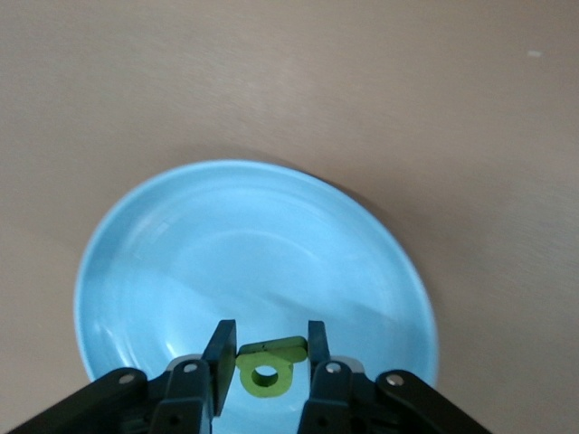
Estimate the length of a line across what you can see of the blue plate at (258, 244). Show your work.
Physical size ~ 17.7 cm
Opposite edges: (81, 268), (416, 273)
Size in the image = sqrt((416 - 81)**2 + (273 - 268)**2) = 335 px
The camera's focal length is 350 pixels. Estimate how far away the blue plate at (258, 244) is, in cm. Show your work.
Distance = focal length * physical size / size in the image = 350 * 17.7 / 335 = 18.5 cm
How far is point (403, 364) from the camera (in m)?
0.19
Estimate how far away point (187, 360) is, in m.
0.12
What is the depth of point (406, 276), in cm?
17.3
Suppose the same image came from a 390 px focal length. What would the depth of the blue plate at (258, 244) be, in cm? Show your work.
Distance = focal length * physical size / size in the image = 390 * 17.7 / 335 = 20.6 cm
